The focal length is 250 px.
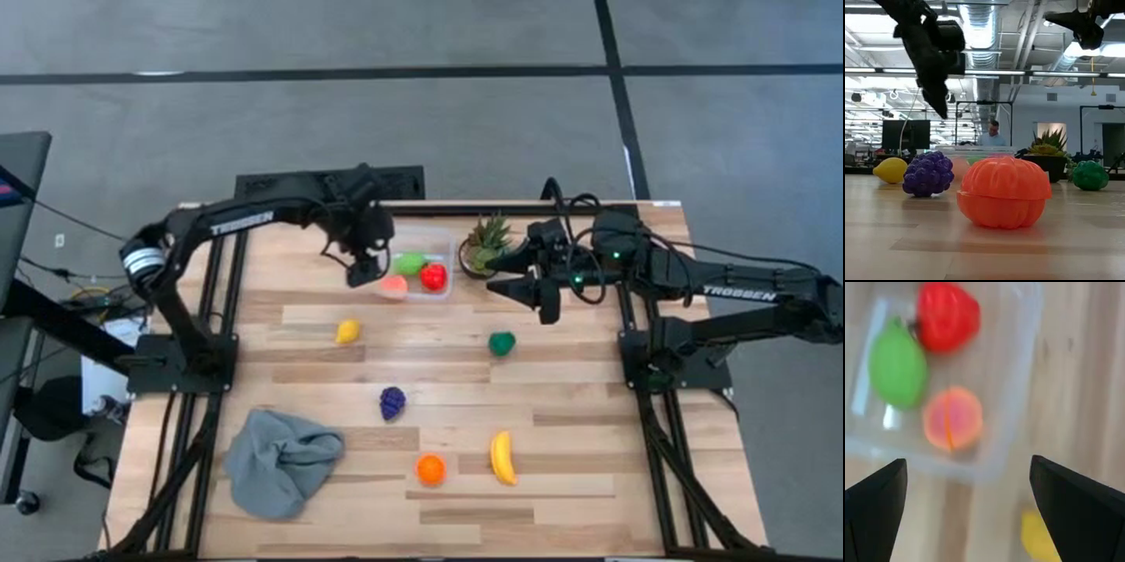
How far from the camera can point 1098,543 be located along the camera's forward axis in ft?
0.231

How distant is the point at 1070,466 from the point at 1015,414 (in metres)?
0.077

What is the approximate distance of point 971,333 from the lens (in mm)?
215

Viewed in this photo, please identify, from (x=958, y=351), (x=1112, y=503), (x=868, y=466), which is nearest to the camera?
(x=1112, y=503)

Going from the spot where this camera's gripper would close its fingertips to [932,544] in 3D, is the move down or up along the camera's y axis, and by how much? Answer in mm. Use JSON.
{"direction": "down", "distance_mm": 97}

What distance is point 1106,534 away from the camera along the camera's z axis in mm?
67

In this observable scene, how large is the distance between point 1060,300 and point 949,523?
256mm

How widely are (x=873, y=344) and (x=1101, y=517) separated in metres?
0.196

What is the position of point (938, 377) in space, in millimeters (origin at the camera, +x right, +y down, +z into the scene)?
(-47, -44, 245)

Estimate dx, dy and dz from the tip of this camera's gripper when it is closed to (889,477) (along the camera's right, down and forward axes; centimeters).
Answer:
(-2.4, -0.1, -2.8)

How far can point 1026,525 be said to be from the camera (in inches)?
9.07

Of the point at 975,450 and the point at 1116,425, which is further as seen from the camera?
the point at 1116,425

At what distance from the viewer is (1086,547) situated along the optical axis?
7.5cm

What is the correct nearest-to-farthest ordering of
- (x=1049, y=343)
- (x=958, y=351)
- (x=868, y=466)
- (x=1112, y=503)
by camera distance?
(x=1112, y=503) → (x=868, y=466) → (x=958, y=351) → (x=1049, y=343)

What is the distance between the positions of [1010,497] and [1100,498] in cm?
19.1

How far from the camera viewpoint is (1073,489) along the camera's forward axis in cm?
7.9

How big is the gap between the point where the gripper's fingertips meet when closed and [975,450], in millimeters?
141

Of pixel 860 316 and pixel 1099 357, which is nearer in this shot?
pixel 860 316

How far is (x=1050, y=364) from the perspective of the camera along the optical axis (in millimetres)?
273

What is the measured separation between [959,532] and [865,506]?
0.650 feet

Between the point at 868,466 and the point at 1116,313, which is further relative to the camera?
the point at 1116,313

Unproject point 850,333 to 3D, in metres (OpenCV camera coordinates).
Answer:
(-0.130, -0.086, 0.226)

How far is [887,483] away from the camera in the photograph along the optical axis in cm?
7.8

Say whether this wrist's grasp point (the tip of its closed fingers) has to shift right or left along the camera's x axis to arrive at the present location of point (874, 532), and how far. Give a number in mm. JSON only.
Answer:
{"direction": "left", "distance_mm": 24}

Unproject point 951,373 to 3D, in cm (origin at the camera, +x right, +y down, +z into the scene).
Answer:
(-3.4, -4.8, 24.8)

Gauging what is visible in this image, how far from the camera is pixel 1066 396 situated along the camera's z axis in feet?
0.904

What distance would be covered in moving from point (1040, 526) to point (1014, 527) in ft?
0.125
